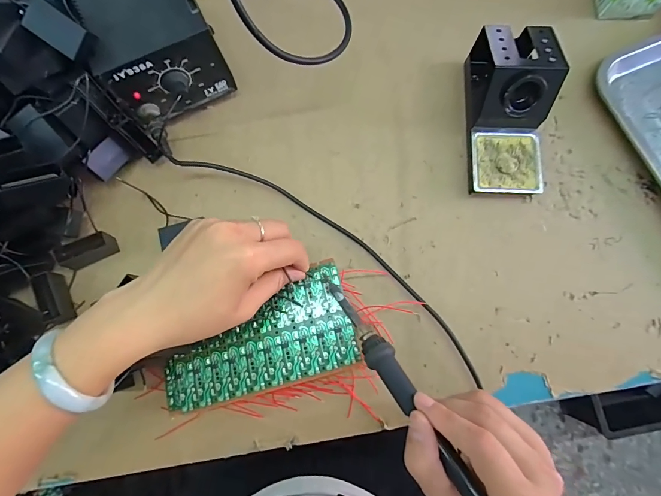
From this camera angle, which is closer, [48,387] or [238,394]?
[48,387]

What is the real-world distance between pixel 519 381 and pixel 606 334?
98 millimetres

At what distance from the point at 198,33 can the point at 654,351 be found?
530mm

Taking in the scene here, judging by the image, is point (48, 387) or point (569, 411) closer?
point (48, 387)

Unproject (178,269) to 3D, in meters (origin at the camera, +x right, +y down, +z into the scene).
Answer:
(-0.098, 0.014, 0.224)

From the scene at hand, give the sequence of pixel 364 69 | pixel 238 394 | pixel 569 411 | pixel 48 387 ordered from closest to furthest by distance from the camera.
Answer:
pixel 48 387
pixel 238 394
pixel 364 69
pixel 569 411

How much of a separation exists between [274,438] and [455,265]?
0.248m

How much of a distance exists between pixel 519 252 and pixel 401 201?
0.134 metres

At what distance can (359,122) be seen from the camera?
402 mm

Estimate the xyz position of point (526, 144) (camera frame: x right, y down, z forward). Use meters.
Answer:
(0.207, -0.109, 0.365)

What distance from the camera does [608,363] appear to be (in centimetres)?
33.5

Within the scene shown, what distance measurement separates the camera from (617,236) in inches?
14.17

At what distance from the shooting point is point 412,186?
37.8 cm

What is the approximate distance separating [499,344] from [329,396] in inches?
6.94

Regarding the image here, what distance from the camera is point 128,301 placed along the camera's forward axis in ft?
0.732

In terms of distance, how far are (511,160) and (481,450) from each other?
28.4 centimetres

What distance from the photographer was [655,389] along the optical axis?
923 millimetres

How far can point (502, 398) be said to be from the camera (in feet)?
1.094

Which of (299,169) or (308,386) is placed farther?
(299,169)

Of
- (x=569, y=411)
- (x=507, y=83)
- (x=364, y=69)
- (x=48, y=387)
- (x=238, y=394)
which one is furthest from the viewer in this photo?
(x=569, y=411)

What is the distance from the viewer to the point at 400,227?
0.369m

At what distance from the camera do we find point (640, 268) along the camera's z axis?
1.146ft

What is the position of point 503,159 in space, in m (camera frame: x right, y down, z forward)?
(0.182, -0.093, 0.362)
